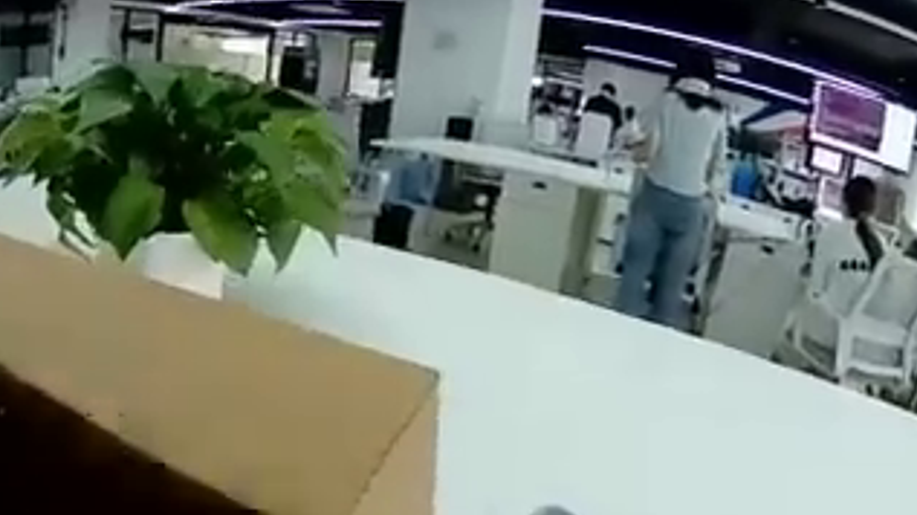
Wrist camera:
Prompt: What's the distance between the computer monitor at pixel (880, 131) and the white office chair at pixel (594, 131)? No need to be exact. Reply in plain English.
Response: The real-world distance between the computer monitor at pixel (880, 131) and the white office chair at pixel (594, 131) is approximately 3.02 m.

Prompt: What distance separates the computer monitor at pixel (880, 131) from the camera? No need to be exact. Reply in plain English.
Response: The camera is separated from the computer monitor at pixel (880, 131) by 2.20 m.

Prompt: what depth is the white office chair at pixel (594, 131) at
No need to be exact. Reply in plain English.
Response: The white office chair at pixel (594, 131) sits 5.05 m from the camera.

